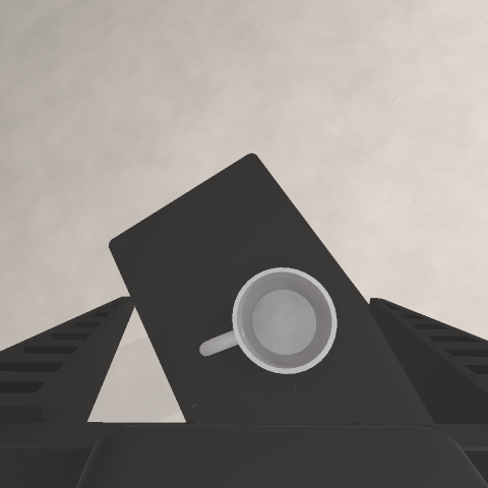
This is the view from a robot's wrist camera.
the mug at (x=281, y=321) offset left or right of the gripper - right: 4 cm
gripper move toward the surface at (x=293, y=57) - right: 7 cm / up: 16 cm / forward: 31 cm
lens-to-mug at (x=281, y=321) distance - 27 cm
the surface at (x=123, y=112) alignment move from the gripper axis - left: 15 cm / up: 10 cm
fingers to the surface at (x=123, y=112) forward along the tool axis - 32 cm
